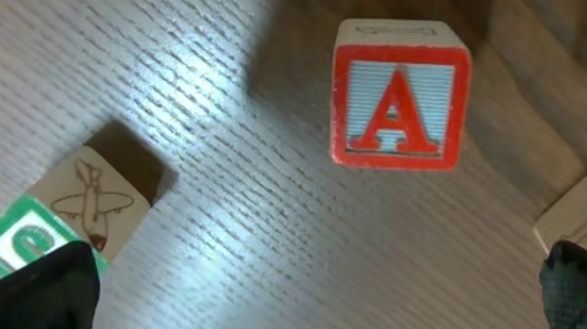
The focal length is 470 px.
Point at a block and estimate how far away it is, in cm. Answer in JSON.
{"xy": [403, 64], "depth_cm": 10.2}
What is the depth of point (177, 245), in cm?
16.3
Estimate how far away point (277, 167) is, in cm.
14.9
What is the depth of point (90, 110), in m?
0.147
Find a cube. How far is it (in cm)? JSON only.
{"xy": [84, 205], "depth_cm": 13.5}
